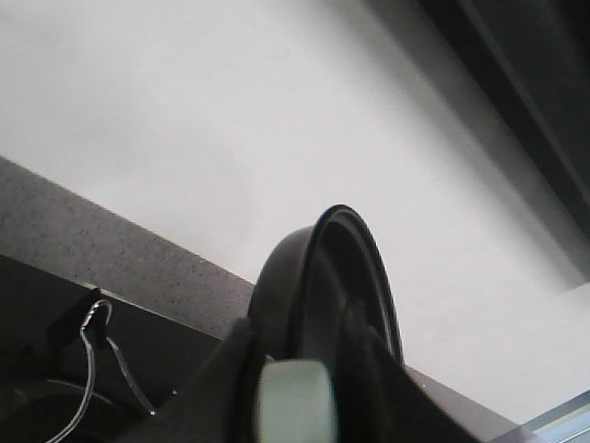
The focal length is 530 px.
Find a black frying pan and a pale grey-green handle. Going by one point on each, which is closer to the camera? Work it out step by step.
Black frying pan: pixel (341, 284), depth ≈ 25.2 cm
Pale grey-green handle: pixel (292, 432), depth ≈ 8.5 cm
Comparison: 8.5 < 25.2
Closer to the camera: pale grey-green handle
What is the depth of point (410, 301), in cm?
70.8
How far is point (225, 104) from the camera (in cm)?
43.5
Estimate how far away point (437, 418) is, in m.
0.078
